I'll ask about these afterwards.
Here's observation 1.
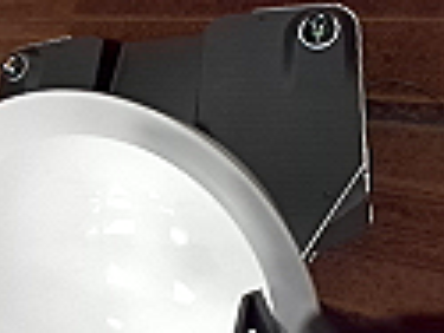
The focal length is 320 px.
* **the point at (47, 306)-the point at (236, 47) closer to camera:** The point at (47, 306).
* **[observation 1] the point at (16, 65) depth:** 60.0 cm.
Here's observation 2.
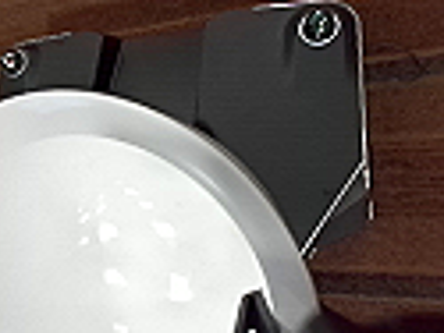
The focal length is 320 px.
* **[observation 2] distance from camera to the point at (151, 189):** 14.3 cm.
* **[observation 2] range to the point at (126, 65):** 58.2 cm.
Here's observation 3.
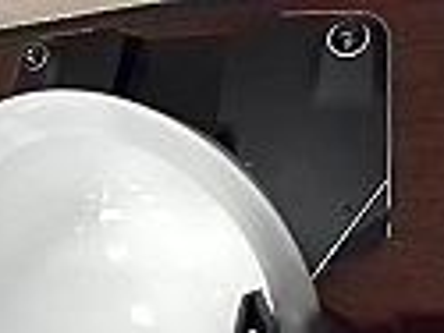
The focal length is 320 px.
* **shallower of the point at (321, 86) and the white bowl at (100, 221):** The white bowl at (100, 221).
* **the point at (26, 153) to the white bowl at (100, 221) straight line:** 4.7 cm.
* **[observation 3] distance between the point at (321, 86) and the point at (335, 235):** 19.6 cm.
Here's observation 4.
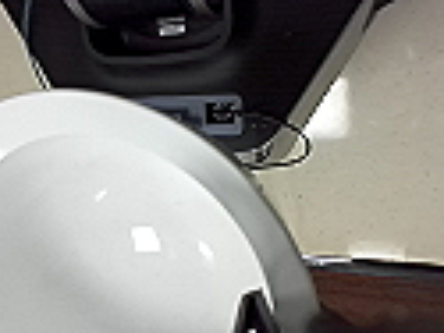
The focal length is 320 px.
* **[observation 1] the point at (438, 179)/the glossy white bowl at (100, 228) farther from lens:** The point at (438, 179).
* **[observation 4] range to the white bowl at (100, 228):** 17.4 cm.
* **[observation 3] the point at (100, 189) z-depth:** 15.8 cm.
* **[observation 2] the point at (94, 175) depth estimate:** 14.8 cm.
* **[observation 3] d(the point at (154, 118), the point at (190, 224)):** 5.2 cm.
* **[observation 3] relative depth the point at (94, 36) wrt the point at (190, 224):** 43.7 cm.
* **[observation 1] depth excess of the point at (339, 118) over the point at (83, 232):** 25.2 cm.
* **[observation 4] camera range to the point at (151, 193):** 16.1 cm.
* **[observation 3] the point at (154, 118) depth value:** 13.4 cm.
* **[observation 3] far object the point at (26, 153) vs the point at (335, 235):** The point at (335, 235).
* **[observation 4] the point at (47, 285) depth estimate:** 18.0 cm.
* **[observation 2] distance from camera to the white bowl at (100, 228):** 15.4 cm.
